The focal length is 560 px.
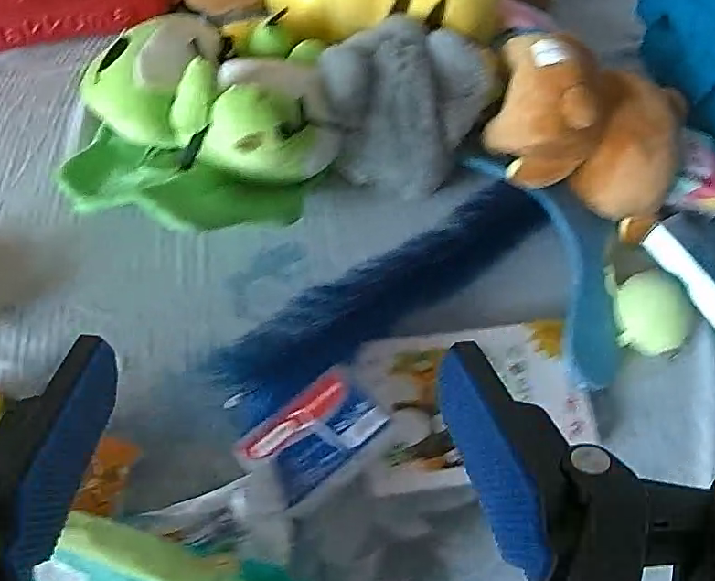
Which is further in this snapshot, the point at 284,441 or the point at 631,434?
the point at 631,434

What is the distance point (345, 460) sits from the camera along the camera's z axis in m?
0.31

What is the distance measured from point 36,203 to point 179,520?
0.30m

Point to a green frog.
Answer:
(201, 122)

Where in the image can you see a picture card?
[548, 379]

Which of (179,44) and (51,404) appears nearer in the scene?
(51,404)

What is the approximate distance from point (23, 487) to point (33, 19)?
1.937 ft

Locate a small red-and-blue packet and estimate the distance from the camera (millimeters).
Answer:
(315, 432), 314 millimeters

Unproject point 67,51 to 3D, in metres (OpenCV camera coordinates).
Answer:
(-0.320, -0.260, 0.524)

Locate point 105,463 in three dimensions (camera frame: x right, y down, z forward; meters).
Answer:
(-0.148, 0.111, 0.309)

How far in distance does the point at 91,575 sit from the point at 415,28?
1.381ft

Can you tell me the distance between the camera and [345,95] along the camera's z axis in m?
0.37

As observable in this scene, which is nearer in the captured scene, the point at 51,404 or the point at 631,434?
the point at 51,404

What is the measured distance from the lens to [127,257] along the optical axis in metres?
0.41

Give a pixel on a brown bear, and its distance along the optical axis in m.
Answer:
(585, 129), 0.366 m

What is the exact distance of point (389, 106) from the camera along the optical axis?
383mm

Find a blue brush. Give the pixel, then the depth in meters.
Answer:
[391, 285], 0.385 meters

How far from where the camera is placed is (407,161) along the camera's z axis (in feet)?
1.34

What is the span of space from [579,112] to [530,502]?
33.0cm

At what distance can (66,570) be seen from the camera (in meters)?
0.23

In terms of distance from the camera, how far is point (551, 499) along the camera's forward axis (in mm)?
78

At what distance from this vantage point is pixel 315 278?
1.356ft
